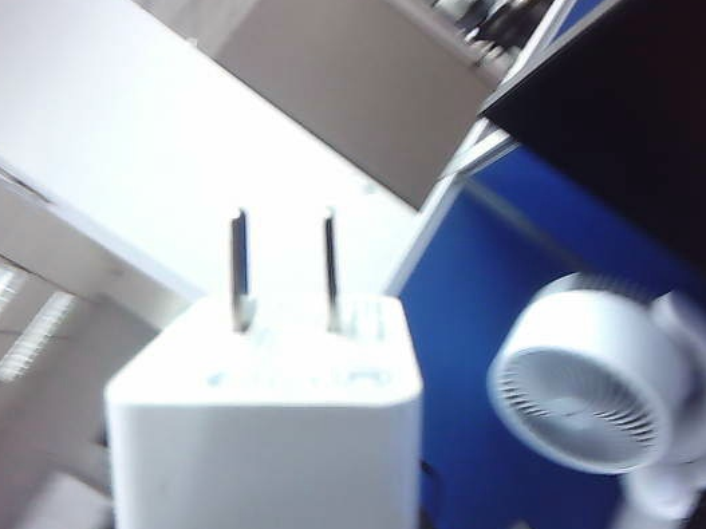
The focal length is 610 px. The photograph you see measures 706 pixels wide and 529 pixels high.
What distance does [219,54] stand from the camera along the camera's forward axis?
1931mm

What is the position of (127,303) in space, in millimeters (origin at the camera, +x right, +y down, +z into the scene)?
(-1882, 325, 5111)

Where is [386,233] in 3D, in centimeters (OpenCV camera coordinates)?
(11.1, -10.2, 200.8)

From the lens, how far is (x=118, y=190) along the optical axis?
1827mm

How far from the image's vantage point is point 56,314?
16.045ft

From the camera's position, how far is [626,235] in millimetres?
787

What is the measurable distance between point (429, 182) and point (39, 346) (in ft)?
13.220

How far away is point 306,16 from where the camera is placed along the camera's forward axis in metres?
1.997

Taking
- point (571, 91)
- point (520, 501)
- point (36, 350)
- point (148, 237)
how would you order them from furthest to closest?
point (36, 350) → point (148, 237) → point (520, 501) → point (571, 91)

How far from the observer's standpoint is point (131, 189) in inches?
72.29

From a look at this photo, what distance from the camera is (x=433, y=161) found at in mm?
2057

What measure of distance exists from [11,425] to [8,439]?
0.112 m

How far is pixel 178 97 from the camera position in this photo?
1.894 metres

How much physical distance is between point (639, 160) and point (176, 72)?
174.7 cm

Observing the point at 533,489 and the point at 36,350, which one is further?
the point at 36,350

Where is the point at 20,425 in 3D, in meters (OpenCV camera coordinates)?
(-2.595, 1.256, 4.783)

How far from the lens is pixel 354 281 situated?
6.442 ft

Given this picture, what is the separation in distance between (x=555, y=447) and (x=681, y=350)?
0.180m

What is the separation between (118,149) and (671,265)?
1.568m

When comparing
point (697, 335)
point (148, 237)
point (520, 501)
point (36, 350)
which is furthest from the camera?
point (36, 350)

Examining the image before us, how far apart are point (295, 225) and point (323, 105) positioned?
40.9cm

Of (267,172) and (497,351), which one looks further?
(267,172)
